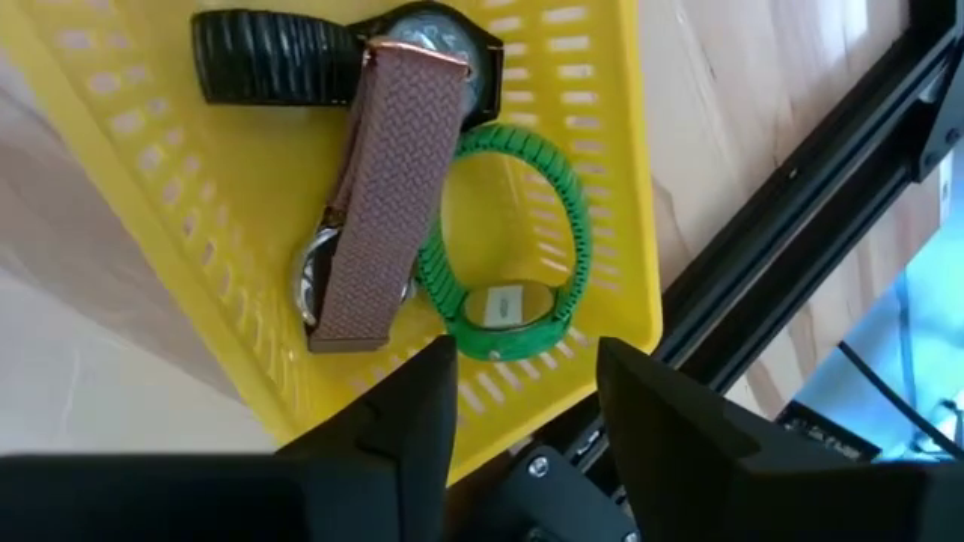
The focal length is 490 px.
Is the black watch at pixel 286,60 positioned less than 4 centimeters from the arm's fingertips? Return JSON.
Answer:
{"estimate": false}
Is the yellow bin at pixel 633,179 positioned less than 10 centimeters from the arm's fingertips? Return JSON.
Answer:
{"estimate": true}
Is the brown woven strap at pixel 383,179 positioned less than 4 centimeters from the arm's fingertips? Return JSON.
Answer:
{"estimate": false}
